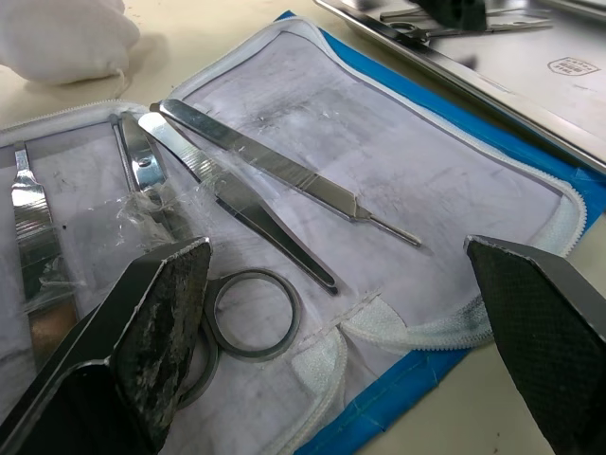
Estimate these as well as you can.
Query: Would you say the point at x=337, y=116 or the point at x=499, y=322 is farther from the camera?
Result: The point at x=337, y=116.
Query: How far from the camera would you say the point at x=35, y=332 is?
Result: ~3.6 in.
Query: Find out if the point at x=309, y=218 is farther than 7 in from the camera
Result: Nope.
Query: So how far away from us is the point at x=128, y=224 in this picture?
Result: ~4.4 in.
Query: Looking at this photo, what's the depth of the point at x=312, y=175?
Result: ~4.8 in.
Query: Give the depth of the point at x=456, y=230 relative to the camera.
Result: ~4.2 in.
